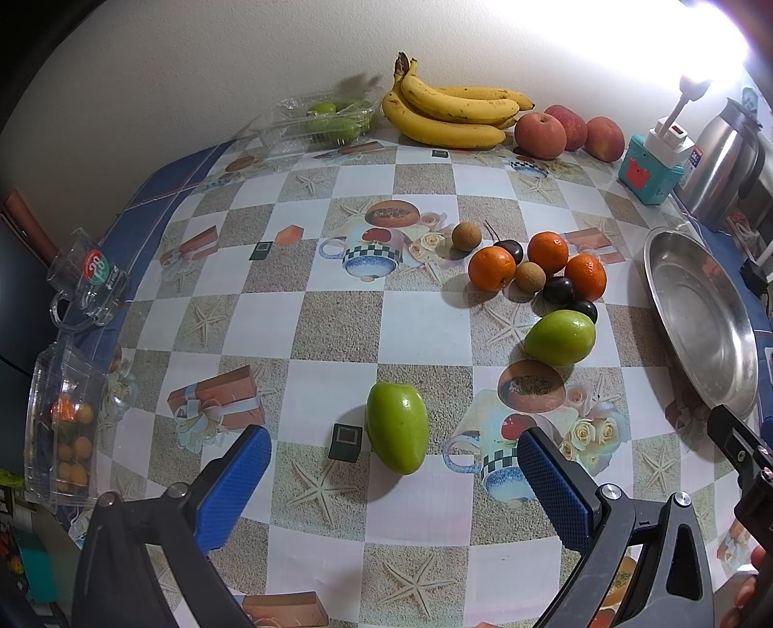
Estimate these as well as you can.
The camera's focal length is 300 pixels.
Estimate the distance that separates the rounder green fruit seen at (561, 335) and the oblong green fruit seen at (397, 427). about 12.3cm
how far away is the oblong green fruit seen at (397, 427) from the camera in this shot about 15.8cm
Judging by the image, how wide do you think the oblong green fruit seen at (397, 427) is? about 3.6cm
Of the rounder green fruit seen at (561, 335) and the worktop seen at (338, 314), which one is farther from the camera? the worktop
